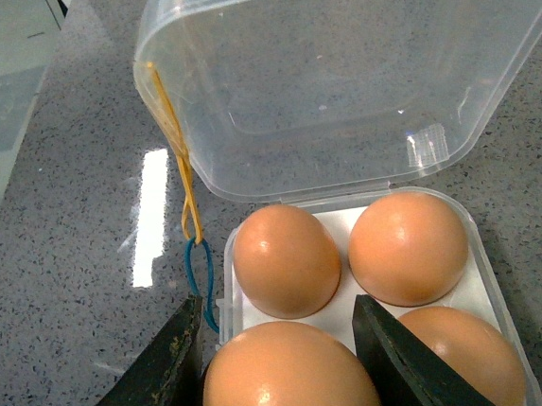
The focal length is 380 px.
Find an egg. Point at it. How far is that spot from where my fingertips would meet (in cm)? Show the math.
Where the fingertips would meet: pixel (269, 308), depth ≈ 10.0 cm
Egg: pixel (284, 385), depth ≈ 7.2 cm
Forward = object depth - fingertip depth = 7.2 - 10.0 = -2.8 cm
Right of the fingertips ≈ 0.1 cm
Down from the fingertips ≈ 0.9 cm
Distance = √(forward² + right² + down²) = √((-2.8)² + 0.1² + 0.9²) = 2.9 cm
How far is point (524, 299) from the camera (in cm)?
15.8
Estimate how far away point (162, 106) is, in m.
0.11
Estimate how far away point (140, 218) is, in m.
0.23
